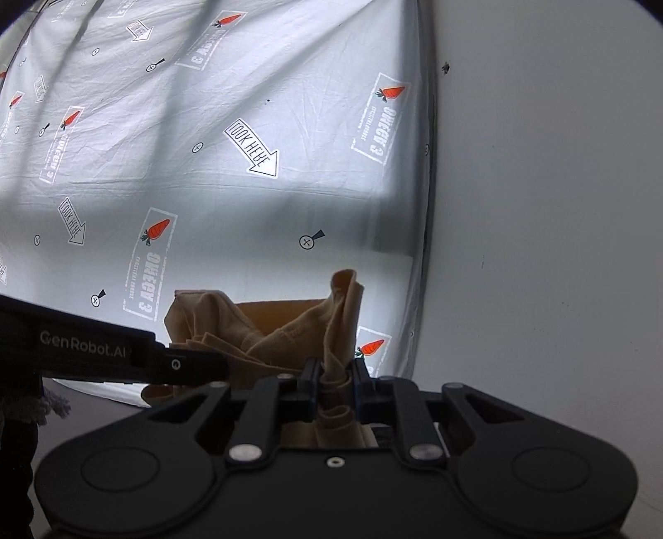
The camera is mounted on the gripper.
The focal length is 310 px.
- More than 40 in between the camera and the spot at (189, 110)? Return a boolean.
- false
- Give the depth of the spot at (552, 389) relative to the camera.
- 9.2 in
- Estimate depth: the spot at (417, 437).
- 2.4 in
